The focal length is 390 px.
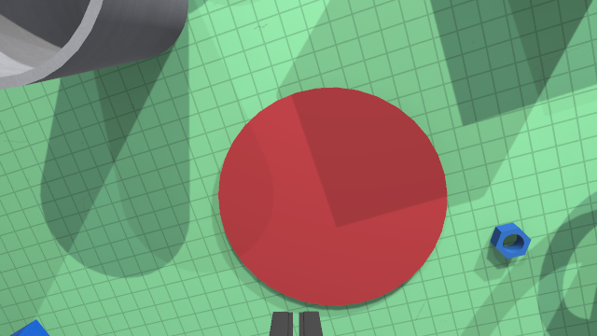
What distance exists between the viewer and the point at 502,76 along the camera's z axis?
0.517ft

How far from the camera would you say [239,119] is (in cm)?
17.3

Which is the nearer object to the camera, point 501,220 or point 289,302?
point 501,220

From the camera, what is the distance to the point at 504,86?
0.158 metres

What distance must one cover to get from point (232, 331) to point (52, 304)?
0.323ft

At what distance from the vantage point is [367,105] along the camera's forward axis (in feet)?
0.531

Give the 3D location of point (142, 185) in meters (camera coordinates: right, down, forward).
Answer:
(-0.075, 0.008, 0.185)

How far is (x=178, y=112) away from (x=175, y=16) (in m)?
0.043

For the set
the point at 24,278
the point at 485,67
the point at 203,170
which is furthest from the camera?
the point at 24,278

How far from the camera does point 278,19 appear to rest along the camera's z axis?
16.1 centimetres

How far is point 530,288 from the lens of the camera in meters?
0.177

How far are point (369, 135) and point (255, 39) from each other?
64 millimetres

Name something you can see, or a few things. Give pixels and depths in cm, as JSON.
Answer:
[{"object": "nut", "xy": [516, 246], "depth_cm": 17.0}, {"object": "coaster", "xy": [332, 196], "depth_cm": 17.2}]

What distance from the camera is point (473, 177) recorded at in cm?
16.8

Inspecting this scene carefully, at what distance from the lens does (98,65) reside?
0.397 feet

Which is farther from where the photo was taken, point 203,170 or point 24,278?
point 24,278

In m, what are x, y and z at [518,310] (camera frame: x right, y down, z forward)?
(0.103, 0.066, 0.180)

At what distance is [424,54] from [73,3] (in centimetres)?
14.8
